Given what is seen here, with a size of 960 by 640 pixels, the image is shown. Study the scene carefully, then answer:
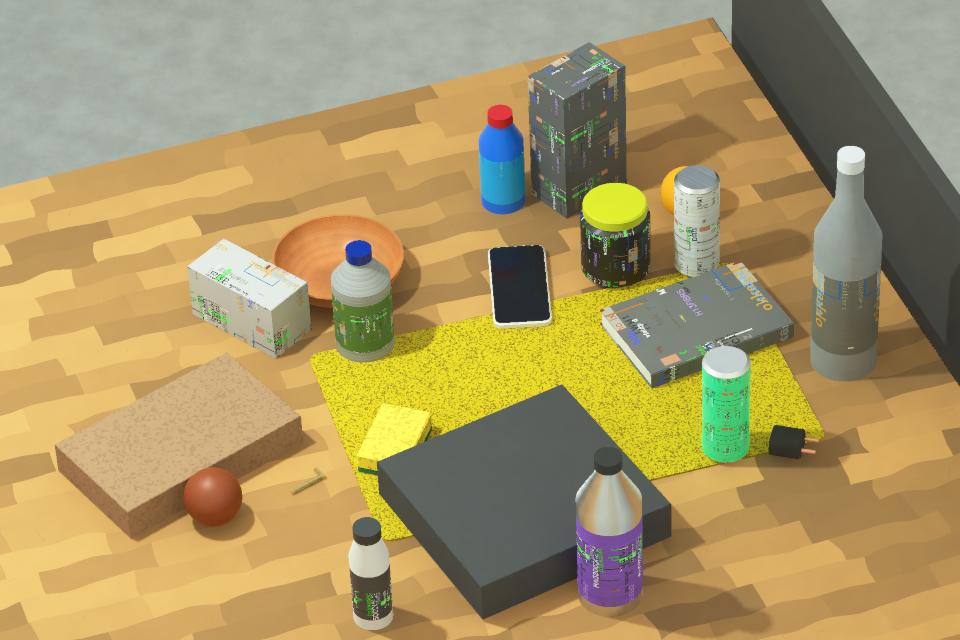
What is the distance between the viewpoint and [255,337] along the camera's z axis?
4344 millimetres

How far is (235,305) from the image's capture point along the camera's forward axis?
14.222ft

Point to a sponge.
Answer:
(392,435)

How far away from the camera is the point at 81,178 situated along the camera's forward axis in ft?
15.109

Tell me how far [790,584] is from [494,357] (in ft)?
1.615

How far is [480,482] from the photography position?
409.8 cm

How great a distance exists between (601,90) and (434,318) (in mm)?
337

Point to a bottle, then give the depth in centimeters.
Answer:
[846, 278], 417.7 centimeters

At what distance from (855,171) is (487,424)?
1.617 ft

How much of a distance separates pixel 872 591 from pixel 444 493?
0.475 metres

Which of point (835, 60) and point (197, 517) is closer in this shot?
point (197, 517)

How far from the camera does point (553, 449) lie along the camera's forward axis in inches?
162.73

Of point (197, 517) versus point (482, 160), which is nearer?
point (197, 517)

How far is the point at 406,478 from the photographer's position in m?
4.107

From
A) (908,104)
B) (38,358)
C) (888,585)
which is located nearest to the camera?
(888,585)

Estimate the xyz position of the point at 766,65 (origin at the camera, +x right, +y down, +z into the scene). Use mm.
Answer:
(362, -322, 4748)

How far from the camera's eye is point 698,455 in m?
4.191

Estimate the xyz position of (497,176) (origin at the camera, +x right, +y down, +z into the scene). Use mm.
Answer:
(21, -171, 4487)

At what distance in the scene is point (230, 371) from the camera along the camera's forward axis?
4266 millimetres
